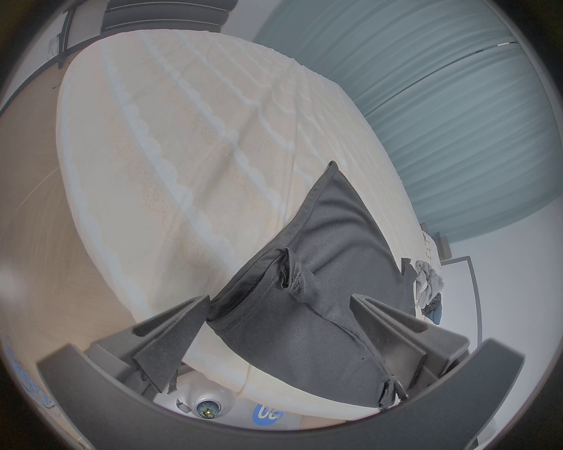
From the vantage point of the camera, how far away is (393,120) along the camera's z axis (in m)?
0.99

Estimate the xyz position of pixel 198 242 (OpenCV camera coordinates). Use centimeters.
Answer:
(-6.5, 1.3, 11.1)

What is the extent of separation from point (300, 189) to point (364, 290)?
0.20m

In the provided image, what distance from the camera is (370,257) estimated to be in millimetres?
258

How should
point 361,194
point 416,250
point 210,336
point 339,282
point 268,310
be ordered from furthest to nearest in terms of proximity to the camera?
point 416,250
point 361,194
point 339,282
point 268,310
point 210,336

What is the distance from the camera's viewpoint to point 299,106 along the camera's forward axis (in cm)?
27.9

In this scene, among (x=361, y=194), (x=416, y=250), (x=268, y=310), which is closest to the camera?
(x=268, y=310)

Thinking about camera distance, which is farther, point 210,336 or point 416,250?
point 416,250

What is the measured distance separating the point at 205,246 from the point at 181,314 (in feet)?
0.20

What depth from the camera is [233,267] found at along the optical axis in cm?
12.2

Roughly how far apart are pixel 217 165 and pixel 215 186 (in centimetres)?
2.3

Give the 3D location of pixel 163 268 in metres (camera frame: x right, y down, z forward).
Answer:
(-0.085, 0.032, 0.091)

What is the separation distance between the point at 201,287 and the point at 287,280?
77 millimetres

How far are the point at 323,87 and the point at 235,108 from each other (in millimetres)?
608

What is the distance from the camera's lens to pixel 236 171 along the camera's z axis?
14.7 cm

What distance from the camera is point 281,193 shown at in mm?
174

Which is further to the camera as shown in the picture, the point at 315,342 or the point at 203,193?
the point at 315,342

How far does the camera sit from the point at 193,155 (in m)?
0.12

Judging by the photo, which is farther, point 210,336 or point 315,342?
point 315,342

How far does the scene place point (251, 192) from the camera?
0.15 metres

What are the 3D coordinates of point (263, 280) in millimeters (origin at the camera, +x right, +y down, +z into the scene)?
(-16, 48, 128)

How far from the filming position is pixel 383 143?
116.4 cm

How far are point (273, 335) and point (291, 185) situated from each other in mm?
165
